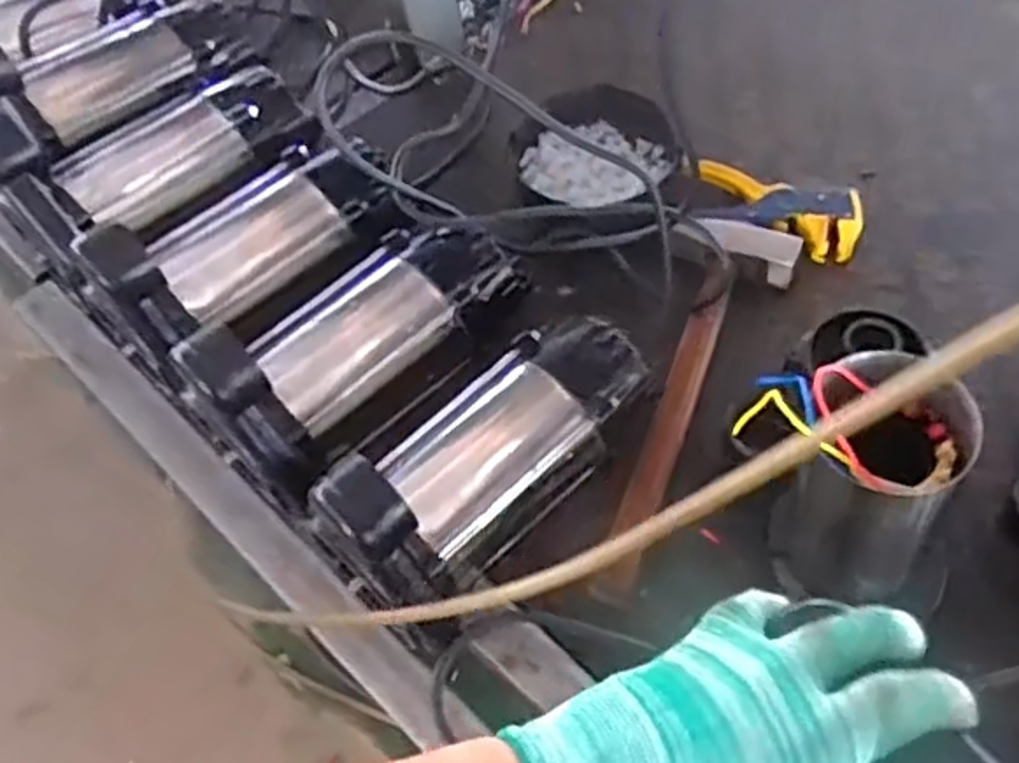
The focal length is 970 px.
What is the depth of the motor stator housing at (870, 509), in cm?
57.9
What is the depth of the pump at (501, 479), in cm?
61.7
